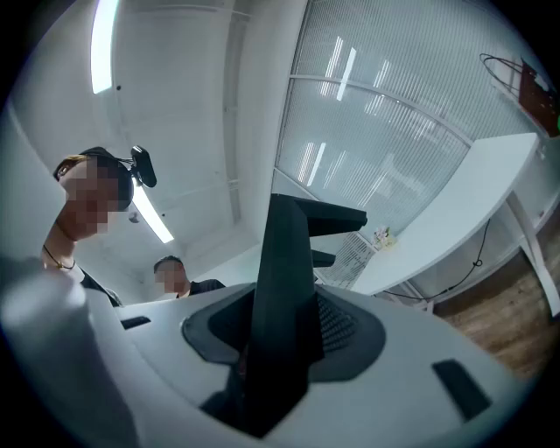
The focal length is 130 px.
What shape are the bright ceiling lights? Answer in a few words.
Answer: Long, narrow strips
So how far away from us is the point at (377,273) in this picture in cm? Tell me briefly.
Answer: Estimated at 67.8 centimeters.
Which has the larger distance to the camera, the point at (240,109) or the spot at pixel (285,289)? Tell me briefly.
Answer: Looks like the point at (240,109).
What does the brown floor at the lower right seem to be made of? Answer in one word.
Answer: Wood
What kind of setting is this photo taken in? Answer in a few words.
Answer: An indoor room with white walls
